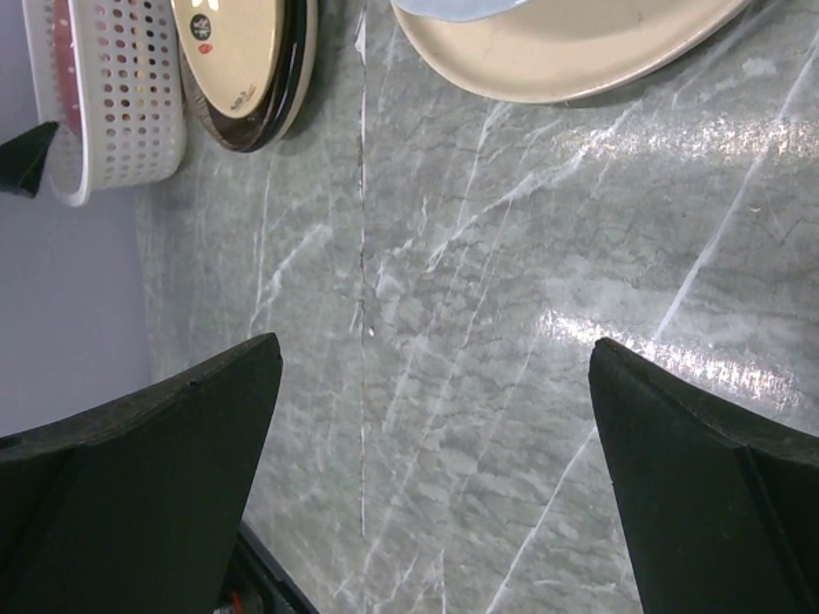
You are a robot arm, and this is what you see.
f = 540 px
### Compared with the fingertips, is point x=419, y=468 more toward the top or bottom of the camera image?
bottom

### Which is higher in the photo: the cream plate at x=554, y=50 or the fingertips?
the cream plate at x=554, y=50

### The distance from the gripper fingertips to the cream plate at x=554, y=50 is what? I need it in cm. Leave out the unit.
11.8

